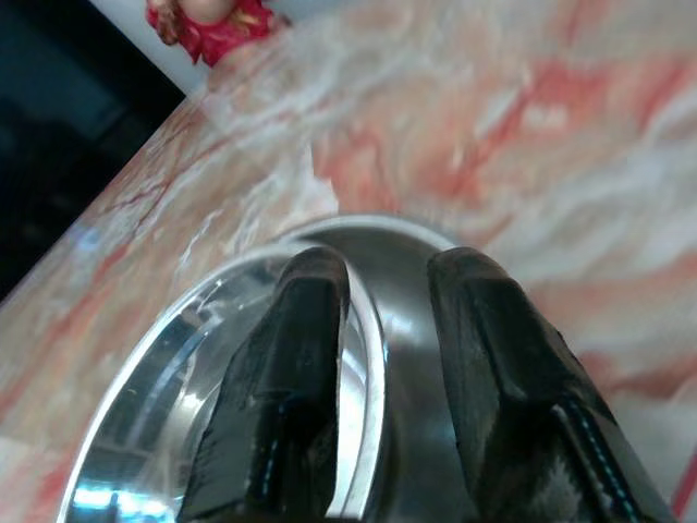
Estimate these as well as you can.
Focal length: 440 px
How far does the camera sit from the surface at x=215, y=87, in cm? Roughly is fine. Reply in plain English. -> Along the camera's viewing axis, the surface at x=215, y=87 is 70 cm out.
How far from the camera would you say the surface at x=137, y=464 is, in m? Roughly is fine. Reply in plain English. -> From the lens, the surface at x=137, y=464 is about 0.17 m away.
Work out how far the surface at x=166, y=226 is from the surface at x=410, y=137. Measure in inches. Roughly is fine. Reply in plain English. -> The real-world distance between the surface at x=166, y=226 and the surface at x=410, y=137 is approximately 11 in.
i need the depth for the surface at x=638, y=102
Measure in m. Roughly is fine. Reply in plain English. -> The z-distance from the camera to the surface at x=638, y=102 is 0.18 m.
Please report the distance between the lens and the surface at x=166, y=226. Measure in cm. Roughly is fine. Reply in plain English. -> The surface at x=166, y=226 is at a depth of 44 cm.
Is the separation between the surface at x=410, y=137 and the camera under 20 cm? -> No
